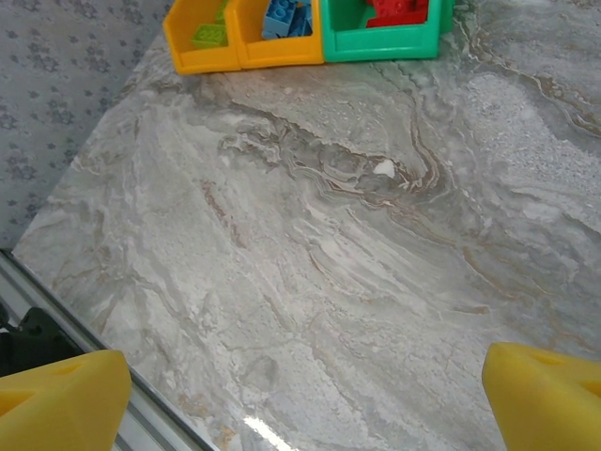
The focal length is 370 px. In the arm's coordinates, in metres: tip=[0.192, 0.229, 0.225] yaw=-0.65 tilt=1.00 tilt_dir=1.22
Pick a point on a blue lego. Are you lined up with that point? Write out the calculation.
Blue lego: at (276, 16)
Where the gripper would land, going straight down: (430, 398)
Error right in the image ≈ -0.094 m
Error up in the image ≈ 0.413 m
Image right, in the arm's axes = (cos(yaw), sin(yaw)) = (cos(-0.65), sin(-0.65)) = (0.796, -0.605)
Image up, in the arm's axes = (-sin(yaw), cos(yaw)) = (0.605, 0.796)
Move = error right × image right + error up × image up = -0.094 × (0.796, -0.605) + 0.413 × (0.605, 0.796) = (0.175, 0.386) m
Target = tip + move = (0.192, 0.229) + (0.175, 0.386) = (0.367, 0.615) m
Length of the move = √(0.175² + 0.386²) = 0.424 m
Lined up (within 0.02 m)? 0.424 ≥ 0.02, so no
